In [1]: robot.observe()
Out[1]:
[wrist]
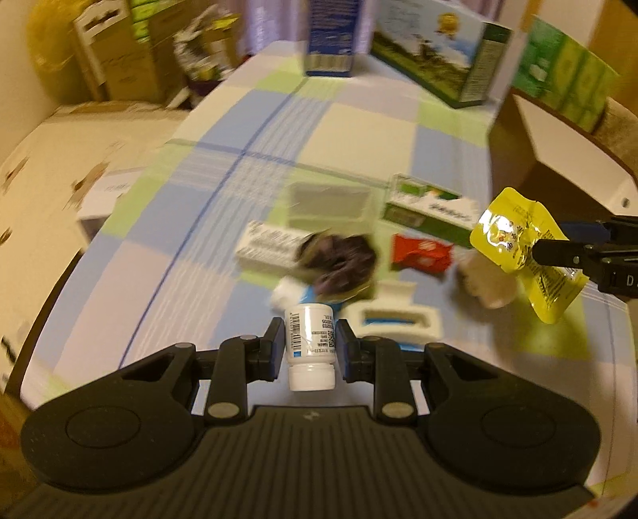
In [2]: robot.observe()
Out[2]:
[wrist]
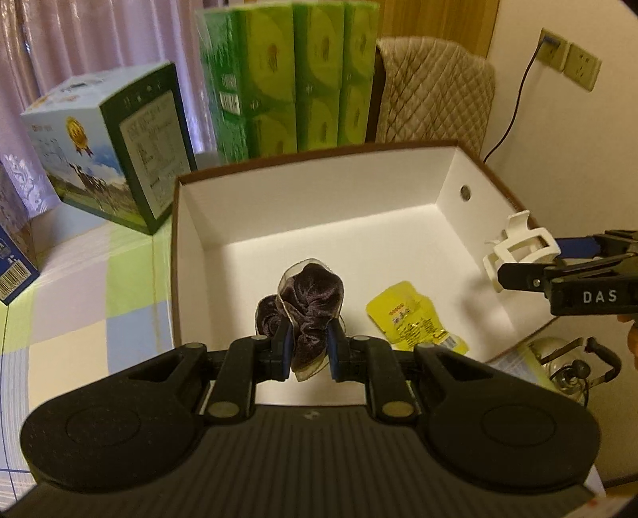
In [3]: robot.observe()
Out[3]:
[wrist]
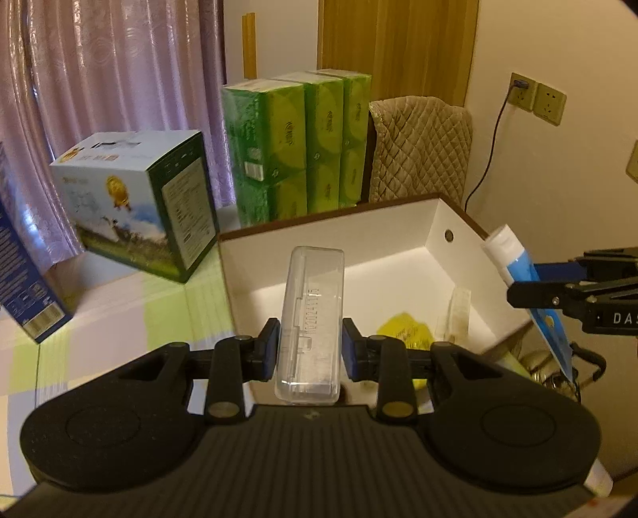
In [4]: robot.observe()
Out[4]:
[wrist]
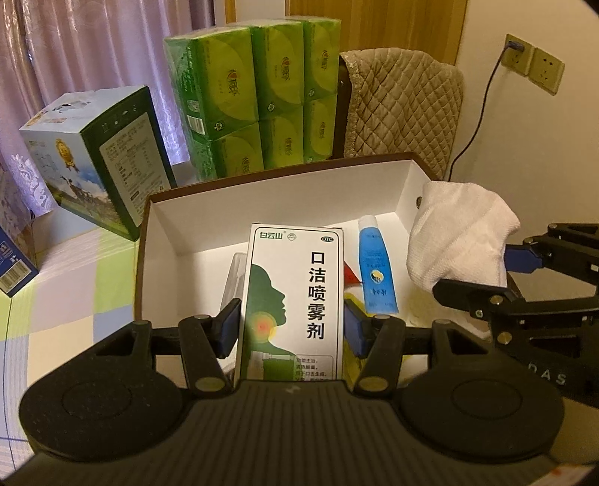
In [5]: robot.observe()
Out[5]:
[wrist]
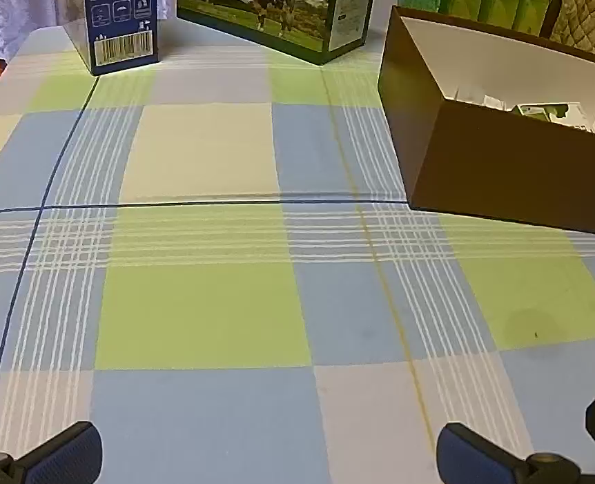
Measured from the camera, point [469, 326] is 38.9 centimetres away.
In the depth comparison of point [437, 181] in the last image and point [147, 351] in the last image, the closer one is point [147, 351] in the last image.
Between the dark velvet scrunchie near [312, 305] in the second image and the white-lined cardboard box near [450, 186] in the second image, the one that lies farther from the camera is the white-lined cardboard box.
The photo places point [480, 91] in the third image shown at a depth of 66.3 centimetres.
